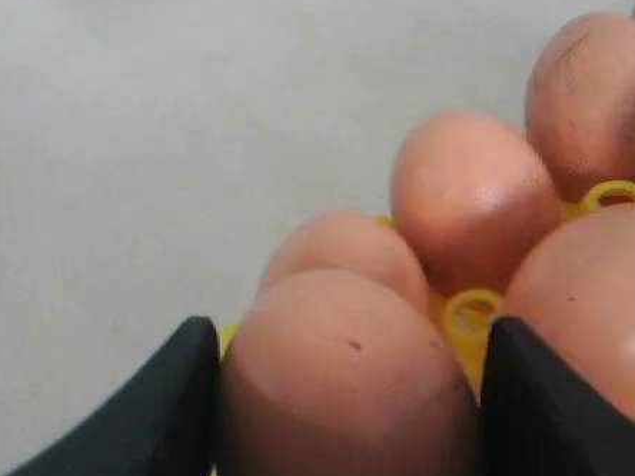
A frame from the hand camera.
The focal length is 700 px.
Point (605, 362) appears at a camera distance of thirteen centimetres.
Comparing point (456, 172) with point (205, 242), the nearer to the camera is point (456, 172).
The camera's distance to point (265, 86) is greater than its distance to point (551, 318) by twenty-three centimetres.
Point (65, 56) is at a depth of forty-eight centimetres.
In the real scene, point (456, 172) and point (205, 242) are separated by fifteen centimetres, point to point.
In camera coordinates, point (77, 95) has a depth of forty-three centimetres.
A string stretched from point (77, 95) to point (65, 56) would measure seven centimetres.
The straight-line distance between point (605, 362) and point (265, 86) is twenty-seven centimetres.
